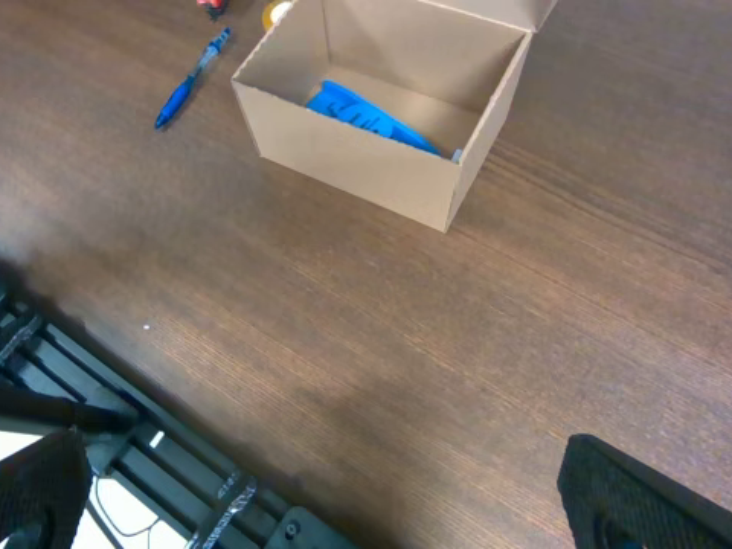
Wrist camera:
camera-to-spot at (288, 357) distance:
0.396 meters
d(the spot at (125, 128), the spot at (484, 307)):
0.397 meters
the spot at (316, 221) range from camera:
0.442 meters
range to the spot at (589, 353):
0.388 meters
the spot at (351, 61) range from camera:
0.504 meters
